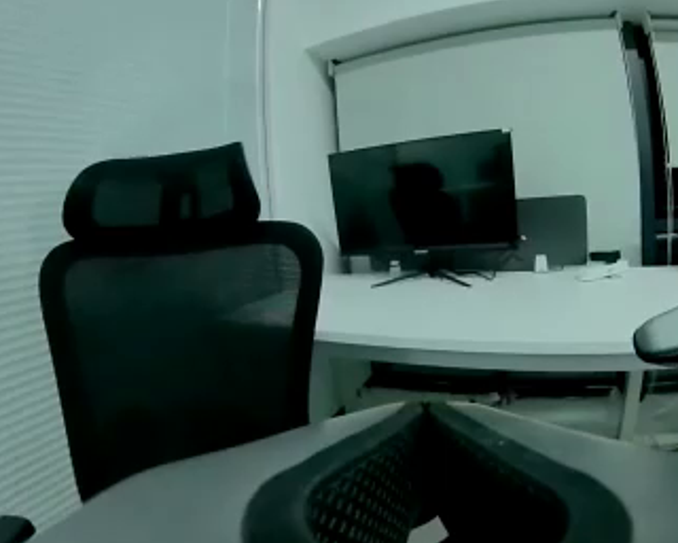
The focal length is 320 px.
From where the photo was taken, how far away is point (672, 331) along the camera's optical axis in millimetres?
125

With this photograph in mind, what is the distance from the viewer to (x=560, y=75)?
0.978 m

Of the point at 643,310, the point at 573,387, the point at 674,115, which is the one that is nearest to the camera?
the point at 643,310

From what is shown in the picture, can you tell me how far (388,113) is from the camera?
1400 mm

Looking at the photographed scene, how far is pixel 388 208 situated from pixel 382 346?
0.571 m

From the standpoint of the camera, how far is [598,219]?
101.7 cm

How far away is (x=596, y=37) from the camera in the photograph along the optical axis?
33.72 inches

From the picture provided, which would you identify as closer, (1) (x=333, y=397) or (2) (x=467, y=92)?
(2) (x=467, y=92)

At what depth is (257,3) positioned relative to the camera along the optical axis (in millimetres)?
1114

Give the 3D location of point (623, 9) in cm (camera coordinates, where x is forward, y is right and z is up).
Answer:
(74.2, 112.2, 112.3)

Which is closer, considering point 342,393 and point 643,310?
point 643,310

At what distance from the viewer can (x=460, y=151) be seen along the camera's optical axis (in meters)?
0.919

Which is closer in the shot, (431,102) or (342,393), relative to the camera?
(431,102)

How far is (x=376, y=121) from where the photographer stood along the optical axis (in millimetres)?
1441

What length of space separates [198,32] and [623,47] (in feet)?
5.442

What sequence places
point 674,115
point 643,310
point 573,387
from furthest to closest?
point 573,387, point 674,115, point 643,310

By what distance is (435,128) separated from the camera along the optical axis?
4.269 ft

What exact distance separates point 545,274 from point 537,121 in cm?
66.7

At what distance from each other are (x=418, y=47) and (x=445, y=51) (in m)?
0.138

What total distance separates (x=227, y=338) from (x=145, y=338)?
0.149 m

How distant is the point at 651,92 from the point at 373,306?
1.519 metres

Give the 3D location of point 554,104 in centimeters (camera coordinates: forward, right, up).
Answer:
(101.9, 85.9, 70.0)

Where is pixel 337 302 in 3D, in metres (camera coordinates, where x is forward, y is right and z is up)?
(0.999, -0.005, -0.095)
